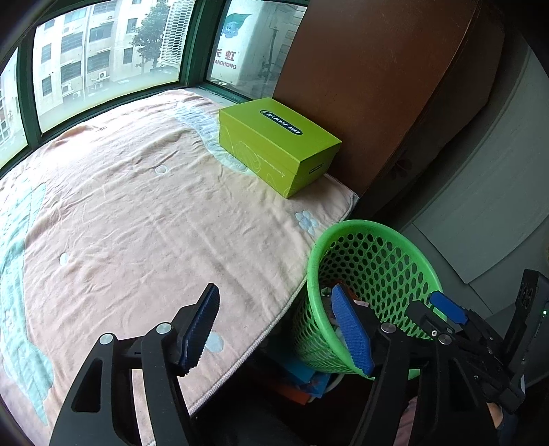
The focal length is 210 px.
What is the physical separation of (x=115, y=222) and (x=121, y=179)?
3.85 inches

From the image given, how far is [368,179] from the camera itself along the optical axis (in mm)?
409

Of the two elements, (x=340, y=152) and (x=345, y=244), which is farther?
(x=340, y=152)

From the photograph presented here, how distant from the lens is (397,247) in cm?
35.3

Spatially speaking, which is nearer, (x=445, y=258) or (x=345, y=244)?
(x=345, y=244)

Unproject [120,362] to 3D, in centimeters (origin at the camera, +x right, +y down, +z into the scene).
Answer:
(-6.3, 5.3, 5.7)

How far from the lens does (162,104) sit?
0.483 metres

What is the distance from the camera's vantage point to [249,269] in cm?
27.0

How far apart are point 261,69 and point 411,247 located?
1.019m

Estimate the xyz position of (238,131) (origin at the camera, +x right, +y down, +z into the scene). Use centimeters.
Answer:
(-6.5, -18.7, 35.1)

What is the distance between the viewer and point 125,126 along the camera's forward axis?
384 mm

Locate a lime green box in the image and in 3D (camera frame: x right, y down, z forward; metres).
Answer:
(275, 144), at (0.001, -0.140, 0.312)

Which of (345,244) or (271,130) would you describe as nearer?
(271,130)

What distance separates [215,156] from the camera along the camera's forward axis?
0.390m

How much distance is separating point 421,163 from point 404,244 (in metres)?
0.413

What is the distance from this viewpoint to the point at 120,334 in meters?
0.173

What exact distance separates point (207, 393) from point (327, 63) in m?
0.549

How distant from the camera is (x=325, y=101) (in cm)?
36.0
